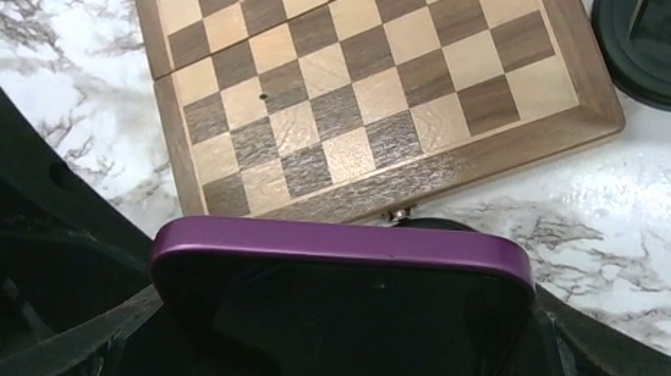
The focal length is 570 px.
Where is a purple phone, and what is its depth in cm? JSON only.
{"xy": [354, 343], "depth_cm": 11.6}
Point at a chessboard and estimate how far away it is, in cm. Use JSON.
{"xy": [365, 26], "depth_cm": 36.7}
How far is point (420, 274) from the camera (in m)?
0.096
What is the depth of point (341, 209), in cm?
36.2
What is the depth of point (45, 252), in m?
0.144
